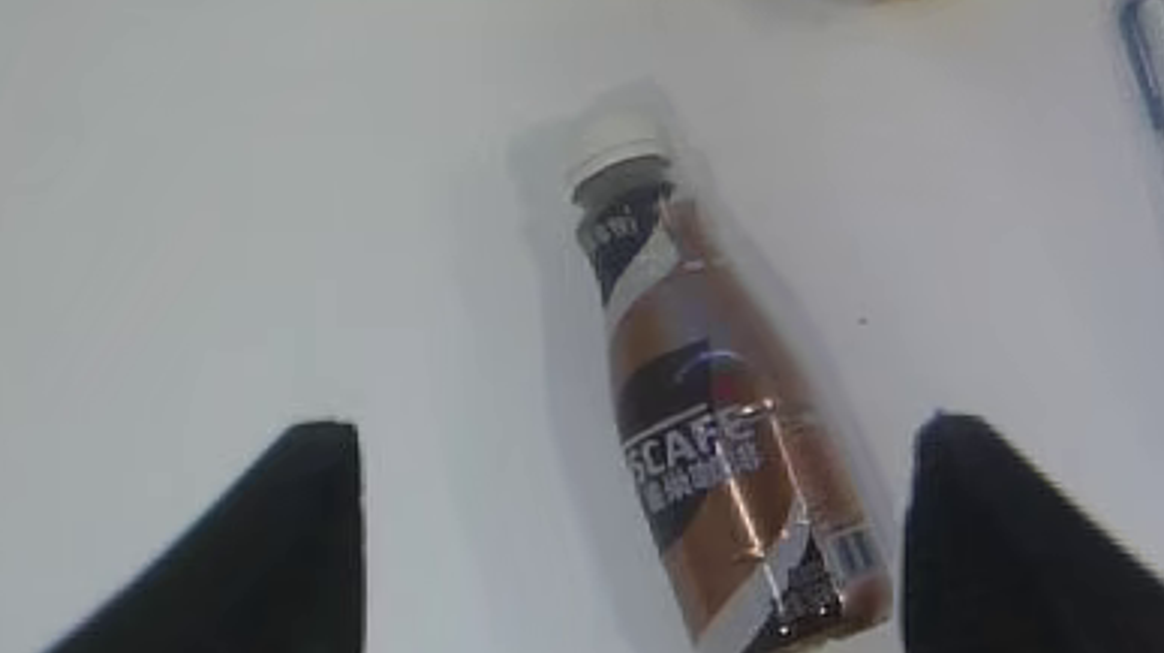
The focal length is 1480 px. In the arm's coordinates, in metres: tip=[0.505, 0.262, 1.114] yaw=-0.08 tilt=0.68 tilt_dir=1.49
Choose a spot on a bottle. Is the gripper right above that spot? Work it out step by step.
Bottle: pixel (735, 461)
Going straight down, the gripper lands at: (614, 591)
Gap right in the picture ≈ 0.032 m
Gap up in the picture ≈ 0.033 m
Picture right, in the arm's axes = (cos(yaw), sin(yaw)) = (cos(-0.08), sin(-0.08)) = (0.997, -0.080)
Picture up, in the arm's axes = (-sin(yaw), cos(yaw)) = (0.080, 0.997)
Move = gap right · picture right + gap up · picture up = 0.032 · (0.997, -0.080) + 0.033 · (0.080, 0.997) = (0.035, 0.030) m
Target = tip + move = (0.505, 0.262) + (0.035, 0.030) = (0.540, 0.292) m
Length of the move = √(0.035² + 0.030²) = 0.046 m
Lined up (within 0.02 m)? 0.046 ≥ 0.02, so no
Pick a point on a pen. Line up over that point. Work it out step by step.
Pen: pixel (1150, 16)
Going straight down, the gripper lands at: (614, 591)
Gap right in the picture ≈ 0.177 m
Gap up in the picture ≈ 0.183 m
Picture right, in the arm's axes = (cos(yaw), sin(yaw)) = (cos(-0.08), sin(-0.08)) = (0.997, -0.080)
Picture up, in the arm's axes = (-sin(yaw), cos(yaw)) = (0.080, 0.997)
Move = gap right · picture right + gap up · picture up = 0.177 · (0.997, -0.080) + 0.183 · (0.080, 0.997) = (0.191, 0.168) m
Target = tip + move = (0.505, 0.262) + (0.191, 0.168) = (0.696, 0.430) m
Length of the move = √(0.191² + 0.168²) = 0.254 m
Lined up already (within 0.02 m)? 0.254 ≥ 0.02, so no
